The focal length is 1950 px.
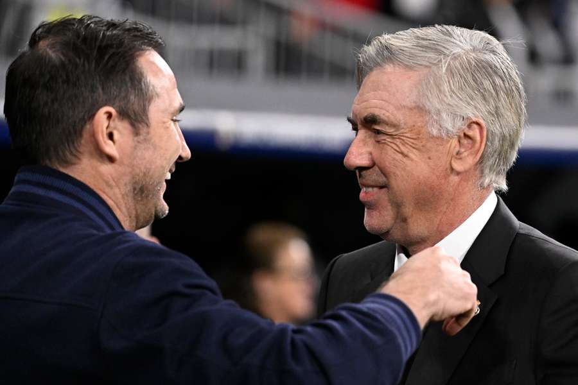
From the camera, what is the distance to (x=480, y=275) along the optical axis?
5227 millimetres

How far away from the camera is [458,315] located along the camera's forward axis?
15.3 feet

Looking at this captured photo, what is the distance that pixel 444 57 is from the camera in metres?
5.44

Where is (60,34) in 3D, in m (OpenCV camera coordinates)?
(-0.56, -0.38, 4.76)

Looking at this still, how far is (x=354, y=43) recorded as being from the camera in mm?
17125

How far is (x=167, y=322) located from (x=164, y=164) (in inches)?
35.9

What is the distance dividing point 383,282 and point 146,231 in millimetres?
1974

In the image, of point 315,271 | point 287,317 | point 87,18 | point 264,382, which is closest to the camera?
point 264,382

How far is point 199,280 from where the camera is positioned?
4219 millimetres

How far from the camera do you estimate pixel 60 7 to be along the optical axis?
48.6ft

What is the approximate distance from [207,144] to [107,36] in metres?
9.84

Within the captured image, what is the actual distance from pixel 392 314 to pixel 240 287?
5773 millimetres

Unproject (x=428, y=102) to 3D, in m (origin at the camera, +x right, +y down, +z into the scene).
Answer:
(0.39, -0.25, 5.41)

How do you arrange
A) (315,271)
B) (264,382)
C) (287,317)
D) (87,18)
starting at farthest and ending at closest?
(315,271), (287,317), (87,18), (264,382)

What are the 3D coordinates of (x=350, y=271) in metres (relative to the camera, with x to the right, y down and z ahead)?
(0.20, 0.25, 6.26)

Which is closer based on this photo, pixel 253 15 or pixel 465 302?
pixel 465 302

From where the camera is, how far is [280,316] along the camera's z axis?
10.1m

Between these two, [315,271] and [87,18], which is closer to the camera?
[87,18]

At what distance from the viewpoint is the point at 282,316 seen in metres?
10.1

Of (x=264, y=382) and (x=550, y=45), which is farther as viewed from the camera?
(x=550, y=45)

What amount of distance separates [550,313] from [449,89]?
847 mm

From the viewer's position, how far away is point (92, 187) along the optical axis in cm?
468

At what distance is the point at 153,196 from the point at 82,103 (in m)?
0.41
